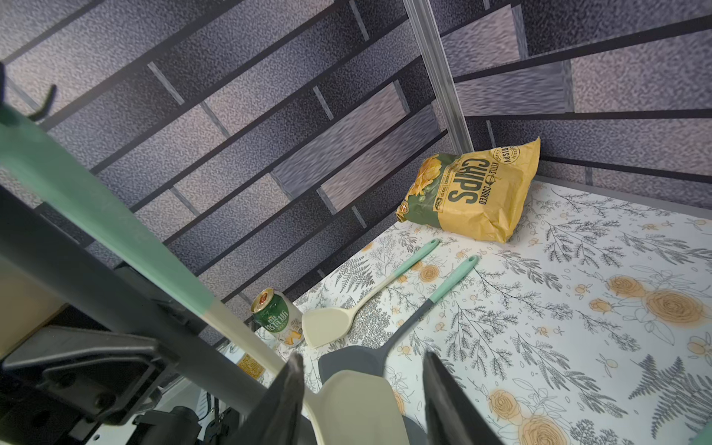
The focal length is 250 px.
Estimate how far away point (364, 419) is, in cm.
21.9
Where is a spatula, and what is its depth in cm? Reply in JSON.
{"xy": [325, 323], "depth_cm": 47.7}
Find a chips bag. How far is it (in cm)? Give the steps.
Pixel: (465, 195)
Opposite edges: (420, 167), (526, 193)
Apparent size = sqrt((526 - 420)^2 + (193 - 167)^2) = 109 px
True size ≈ 20.6 cm
Depth = focal length * true size / apparent size = 250 * 20.6 / 109 = 47.2 cm
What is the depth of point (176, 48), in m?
0.444
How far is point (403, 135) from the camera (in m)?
0.640
